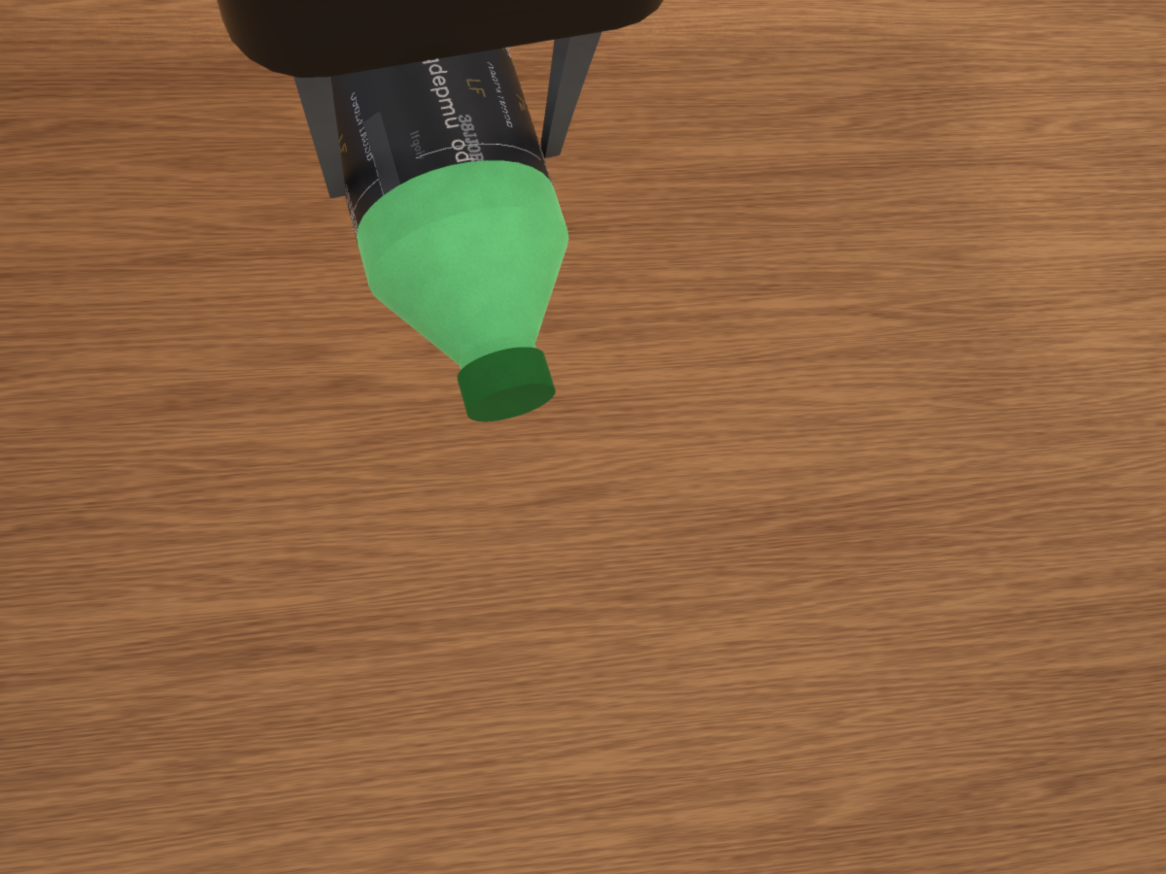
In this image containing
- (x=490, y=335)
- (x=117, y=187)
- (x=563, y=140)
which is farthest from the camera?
(x=117, y=187)

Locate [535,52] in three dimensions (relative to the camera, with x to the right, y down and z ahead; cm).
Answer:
(-5.9, -48.1, 136.8)

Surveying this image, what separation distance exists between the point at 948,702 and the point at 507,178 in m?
0.996

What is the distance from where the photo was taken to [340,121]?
365mm

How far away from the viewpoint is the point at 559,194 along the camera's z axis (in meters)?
1.309

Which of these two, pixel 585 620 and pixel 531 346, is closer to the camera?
pixel 531 346

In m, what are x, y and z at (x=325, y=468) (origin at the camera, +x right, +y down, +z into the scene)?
(-0.274, 0.034, 1.166)

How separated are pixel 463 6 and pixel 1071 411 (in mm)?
1215

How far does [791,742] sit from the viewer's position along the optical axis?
1.139m

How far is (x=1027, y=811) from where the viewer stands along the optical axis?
3.770 ft

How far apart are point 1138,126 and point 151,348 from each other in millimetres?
1278

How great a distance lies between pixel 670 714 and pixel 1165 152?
1.003 metres

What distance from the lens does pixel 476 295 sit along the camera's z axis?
0.346m

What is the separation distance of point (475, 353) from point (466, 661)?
2.679 feet

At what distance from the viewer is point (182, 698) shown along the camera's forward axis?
1.074 meters

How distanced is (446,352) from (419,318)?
0.048 feet

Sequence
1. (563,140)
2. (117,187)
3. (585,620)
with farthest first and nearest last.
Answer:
(117,187), (585,620), (563,140)

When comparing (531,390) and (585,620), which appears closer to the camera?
(531,390)

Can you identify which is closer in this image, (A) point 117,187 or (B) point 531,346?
(B) point 531,346

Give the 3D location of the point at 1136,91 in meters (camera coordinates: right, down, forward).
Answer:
(0.747, -0.466, 1.476)

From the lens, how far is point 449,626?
1130mm

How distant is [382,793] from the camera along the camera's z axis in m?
1.071

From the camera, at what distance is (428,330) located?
0.359m
